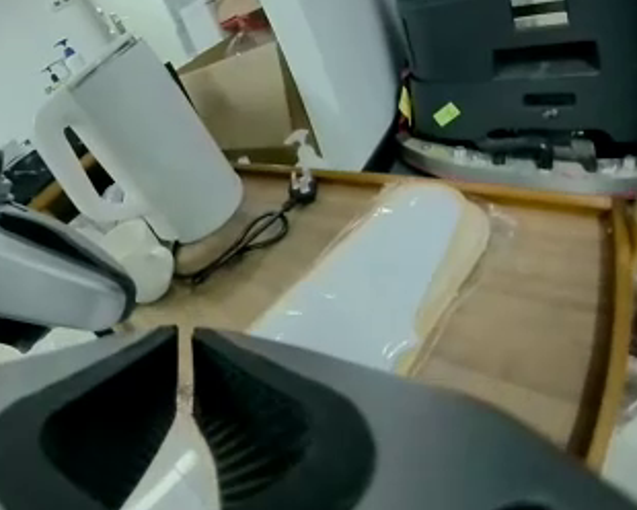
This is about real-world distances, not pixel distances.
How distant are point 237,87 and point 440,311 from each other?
70.8 centimetres

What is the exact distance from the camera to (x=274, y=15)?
52.8 cm

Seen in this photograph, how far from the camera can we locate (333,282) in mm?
258

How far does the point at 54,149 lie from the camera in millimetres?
211

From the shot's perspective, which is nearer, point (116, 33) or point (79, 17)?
point (79, 17)

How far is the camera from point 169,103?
0.289 m

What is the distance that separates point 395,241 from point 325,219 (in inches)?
3.70

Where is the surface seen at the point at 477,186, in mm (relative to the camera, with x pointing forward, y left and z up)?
(286, -145, 55)

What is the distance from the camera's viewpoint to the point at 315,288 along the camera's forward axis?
0.257 metres

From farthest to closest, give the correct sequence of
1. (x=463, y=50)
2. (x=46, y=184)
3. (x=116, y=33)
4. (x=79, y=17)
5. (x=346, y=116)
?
1. (x=116, y=33)
2. (x=79, y=17)
3. (x=346, y=116)
4. (x=463, y=50)
5. (x=46, y=184)

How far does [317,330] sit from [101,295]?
15.1 centimetres

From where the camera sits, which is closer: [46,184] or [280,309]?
[280,309]

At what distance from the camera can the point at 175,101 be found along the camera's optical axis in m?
0.297

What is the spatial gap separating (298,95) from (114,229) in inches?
21.67

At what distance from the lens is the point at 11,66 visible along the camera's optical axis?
4.245 ft

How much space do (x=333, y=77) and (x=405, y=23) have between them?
7.69 inches

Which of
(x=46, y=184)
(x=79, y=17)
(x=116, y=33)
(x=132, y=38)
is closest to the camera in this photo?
(x=132, y=38)

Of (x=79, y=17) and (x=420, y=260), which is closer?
(x=420, y=260)

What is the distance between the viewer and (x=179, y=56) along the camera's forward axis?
2397 mm

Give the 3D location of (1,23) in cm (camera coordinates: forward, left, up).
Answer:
(109.1, 231.9, 175.7)

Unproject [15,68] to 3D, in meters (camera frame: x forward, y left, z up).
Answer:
(1.325, 2.255, 1.400)

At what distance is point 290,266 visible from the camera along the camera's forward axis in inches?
12.45

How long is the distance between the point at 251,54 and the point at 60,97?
1.810 ft
